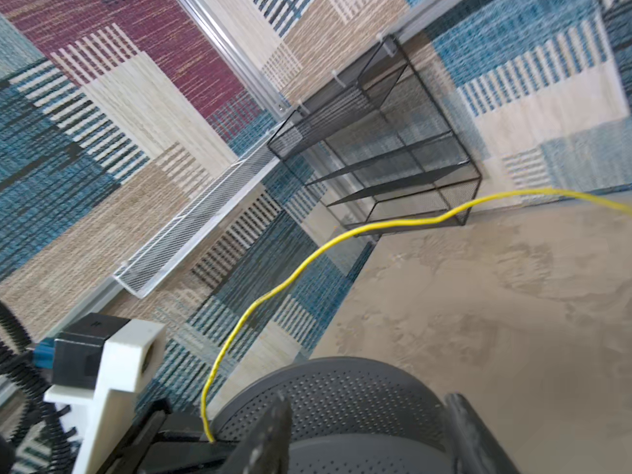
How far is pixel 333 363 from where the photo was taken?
0.228m

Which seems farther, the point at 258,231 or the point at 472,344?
the point at 258,231

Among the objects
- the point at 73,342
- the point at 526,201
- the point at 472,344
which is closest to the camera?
the point at 73,342

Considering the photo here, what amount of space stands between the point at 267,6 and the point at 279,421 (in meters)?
0.744

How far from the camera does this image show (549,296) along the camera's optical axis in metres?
0.427

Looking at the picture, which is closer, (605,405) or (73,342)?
(73,342)

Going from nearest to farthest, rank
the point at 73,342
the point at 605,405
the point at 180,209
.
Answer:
the point at 73,342, the point at 605,405, the point at 180,209

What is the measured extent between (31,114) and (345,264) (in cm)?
68.7

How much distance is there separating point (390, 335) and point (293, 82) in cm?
56.5

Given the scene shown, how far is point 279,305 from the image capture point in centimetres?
82.7

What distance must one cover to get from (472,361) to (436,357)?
0.208 ft

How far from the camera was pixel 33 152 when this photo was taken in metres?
0.631

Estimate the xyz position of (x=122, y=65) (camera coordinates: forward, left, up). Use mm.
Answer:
(704, 366, 313)

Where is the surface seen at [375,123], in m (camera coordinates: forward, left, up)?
(0.712, -0.137, 0.235)

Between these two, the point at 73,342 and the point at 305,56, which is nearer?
the point at 73,342

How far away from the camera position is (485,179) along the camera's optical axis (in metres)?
0.627

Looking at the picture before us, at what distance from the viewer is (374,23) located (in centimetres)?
54.8

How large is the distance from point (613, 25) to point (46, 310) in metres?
0.928

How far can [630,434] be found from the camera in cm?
27.6

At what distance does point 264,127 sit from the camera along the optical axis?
2.784 feet

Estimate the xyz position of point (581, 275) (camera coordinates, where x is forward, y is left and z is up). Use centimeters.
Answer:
(41.0, -37.7, -5.2)

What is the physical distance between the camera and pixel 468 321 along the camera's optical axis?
0.504 meters

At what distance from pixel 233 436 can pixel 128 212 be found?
570 millimetres
